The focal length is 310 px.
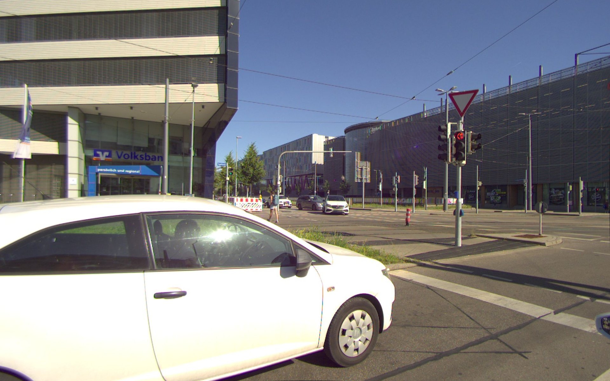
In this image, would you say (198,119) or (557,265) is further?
(198,119)

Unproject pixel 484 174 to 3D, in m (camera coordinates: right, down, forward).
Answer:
(37.47, -3.74, 66.25)

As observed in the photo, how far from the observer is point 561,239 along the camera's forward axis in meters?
10.1

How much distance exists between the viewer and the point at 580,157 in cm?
5162

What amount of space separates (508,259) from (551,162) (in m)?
62.0

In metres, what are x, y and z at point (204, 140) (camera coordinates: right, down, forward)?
(-10.31, -5.03, 31.36)

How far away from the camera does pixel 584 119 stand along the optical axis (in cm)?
5753

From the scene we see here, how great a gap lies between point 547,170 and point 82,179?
68984mm

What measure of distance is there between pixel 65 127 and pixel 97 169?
4.06 m

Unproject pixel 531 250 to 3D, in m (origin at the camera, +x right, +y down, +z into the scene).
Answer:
(5.84, 1.45, 8.17)

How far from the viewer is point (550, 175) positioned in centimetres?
5513

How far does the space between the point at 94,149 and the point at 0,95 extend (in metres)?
7.76

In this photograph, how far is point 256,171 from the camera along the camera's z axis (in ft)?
117

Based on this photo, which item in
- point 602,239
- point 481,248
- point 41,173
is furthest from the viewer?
point 41,173

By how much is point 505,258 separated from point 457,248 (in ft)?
3.83

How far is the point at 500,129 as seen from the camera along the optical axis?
66401mm

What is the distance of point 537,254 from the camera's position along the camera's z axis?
7.76 m

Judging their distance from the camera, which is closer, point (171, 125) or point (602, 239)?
point (602, 239)

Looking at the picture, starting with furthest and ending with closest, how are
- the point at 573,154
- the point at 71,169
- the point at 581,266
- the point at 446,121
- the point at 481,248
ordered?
the point at 573,154
the point at 71,169
the point at 446,121
the point at 481,248
the point at 581,266

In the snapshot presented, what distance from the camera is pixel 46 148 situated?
91.4ft

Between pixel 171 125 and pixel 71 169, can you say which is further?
pixel 171 125

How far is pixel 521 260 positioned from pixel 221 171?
136 feet

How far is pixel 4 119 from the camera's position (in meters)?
27.1
